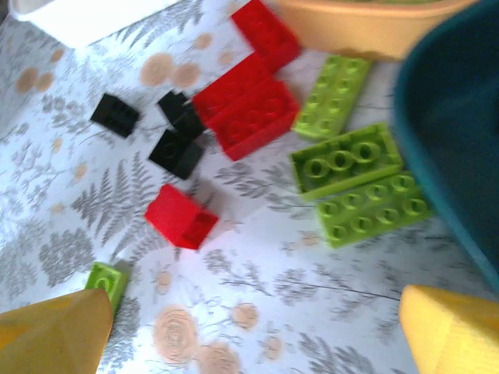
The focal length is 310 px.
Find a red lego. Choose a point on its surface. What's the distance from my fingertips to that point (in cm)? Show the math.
Where the fingertips would meet: at (255, 302), depth ≈ 9.3 cm
Red lego: at (174, 214), depth ≈ 21.7 cm
Ahead = object depth − fingertip depth = 21.7 − 9.3 = 12.4 cm
Right of the fingertips ≈ -5.6 cm
Down from the fingertips ≈ -1.6 cm
Distance = √(ahead² + right² + down²) = √(12.4² + (-5.6)² + (-1.6)²) = 13.7 cm
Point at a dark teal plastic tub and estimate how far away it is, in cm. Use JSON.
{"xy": [447, 82], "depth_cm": 18.3}
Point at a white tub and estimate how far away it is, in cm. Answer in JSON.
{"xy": [79, 23], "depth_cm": 32.7}
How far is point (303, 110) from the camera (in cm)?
21.6
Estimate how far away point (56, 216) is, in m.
0.304
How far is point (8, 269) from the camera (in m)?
0.307
